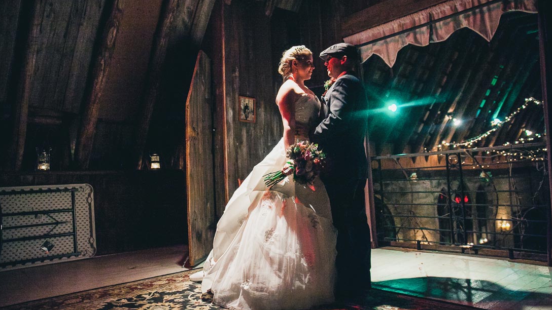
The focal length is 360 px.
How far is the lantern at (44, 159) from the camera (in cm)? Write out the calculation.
Endpoints: (44, 148), (43, 170)
Actual size ≈ 27.9 cm
Size in pixels = sqrt((44 - 43)^2 + (170 - 148)^2) = 22 px
Distance = focal length * actual size / size in pixels = 360 * 27.9 / 22 = 456.5 cm
